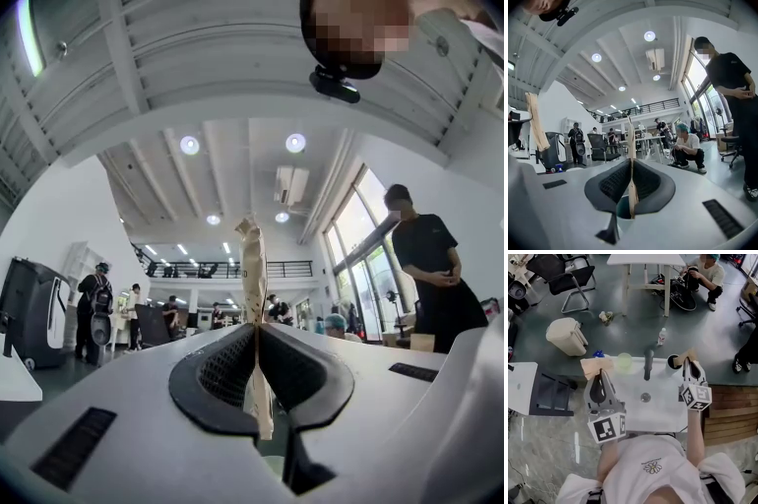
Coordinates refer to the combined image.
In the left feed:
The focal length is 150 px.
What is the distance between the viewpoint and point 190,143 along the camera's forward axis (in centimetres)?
315.3

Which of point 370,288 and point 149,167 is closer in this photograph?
point 370,288

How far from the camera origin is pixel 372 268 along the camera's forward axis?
3173 millimetres

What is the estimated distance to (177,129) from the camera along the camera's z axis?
136.20 inches

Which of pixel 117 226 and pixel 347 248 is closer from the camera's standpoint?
pixel 117 226

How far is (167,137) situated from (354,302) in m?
7.413

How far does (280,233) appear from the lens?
656.7 centimetres

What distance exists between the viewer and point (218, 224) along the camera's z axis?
6429 mm

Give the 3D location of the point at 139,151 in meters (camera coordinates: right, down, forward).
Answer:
(-3.745, -3.351, 3.669)

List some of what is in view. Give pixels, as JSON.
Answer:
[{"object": "wrapper", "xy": [251, 282]}]

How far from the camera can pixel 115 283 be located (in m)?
2.676

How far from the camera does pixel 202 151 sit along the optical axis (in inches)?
163.94

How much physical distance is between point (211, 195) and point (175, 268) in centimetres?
352.7

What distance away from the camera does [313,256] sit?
238.48 inches

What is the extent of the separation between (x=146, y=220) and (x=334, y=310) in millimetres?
8540

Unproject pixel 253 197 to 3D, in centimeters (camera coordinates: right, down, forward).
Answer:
(5.8, -216.4, 567.2)

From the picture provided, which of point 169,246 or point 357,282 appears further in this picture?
point 169,246

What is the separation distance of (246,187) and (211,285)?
402.4cm
